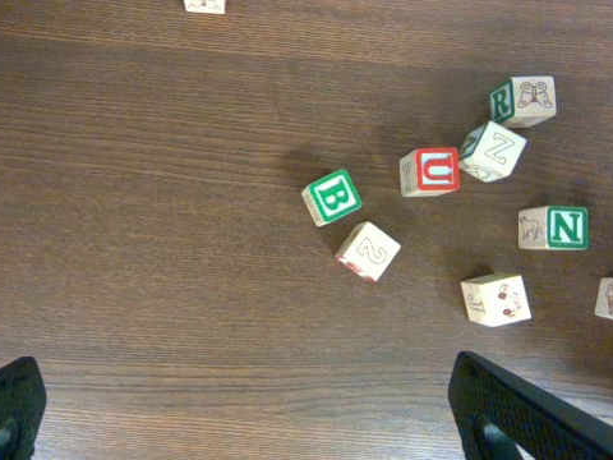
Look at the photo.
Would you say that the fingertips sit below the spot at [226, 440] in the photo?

No

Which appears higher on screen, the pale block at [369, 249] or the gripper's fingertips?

The pale block at [369, 249]

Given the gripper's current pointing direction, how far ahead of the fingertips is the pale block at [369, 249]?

18.3 centimetres

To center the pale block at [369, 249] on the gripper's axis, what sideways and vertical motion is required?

Right: 8.4 centimetres, down: 6.7 centimetres

